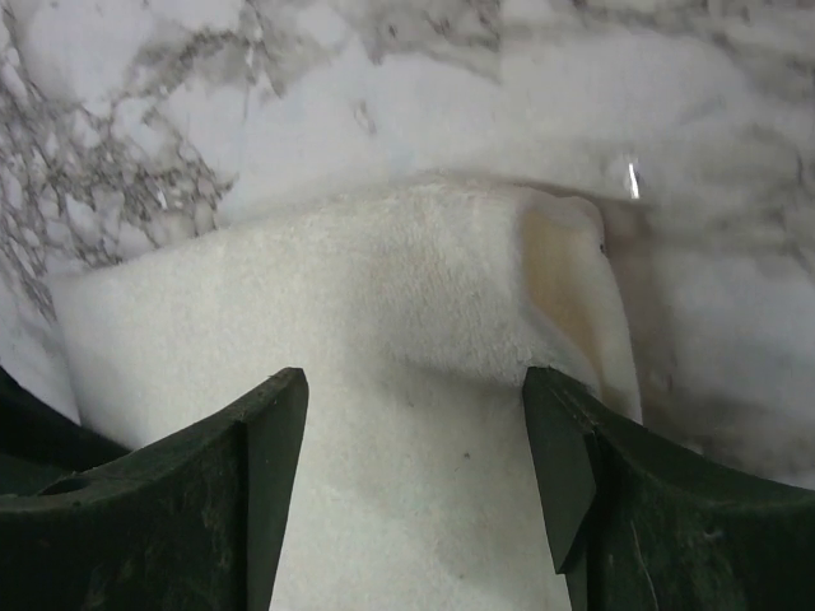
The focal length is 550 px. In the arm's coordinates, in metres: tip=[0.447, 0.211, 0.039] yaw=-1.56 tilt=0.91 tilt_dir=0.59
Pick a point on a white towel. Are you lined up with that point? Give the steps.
White towel: pixel (425, 285)
Where the gripper would land if it went straight down: (464, 359)
Error right in the image ≈ -0.013 m
Error up in the image ≈ 0.022 m
Image right, in the arm's axes = (cos(yaw), sin(yaw)) = (cos(-1.56), sin(-1.56)) = (0.011, -1.000)
Image up, in the arm's axes = (-sin(yaw), cos(yaw)) = (1.000, 0.011)
Move = error right × image right + error up × image up = -0.013 × (0.011, -1.000) + 0.022 × (1.000, 0.011) = (0.022, 0.013) m
New position = tip + move = (0.447, 0.211) + (0.022, 0.013) = (0.469, 0.224) m
Length of the move = √(0.022² + 0.013²) = 0.026 m
Lined up (within 0.02 m)? 0.026 ≥ 0.02, so no
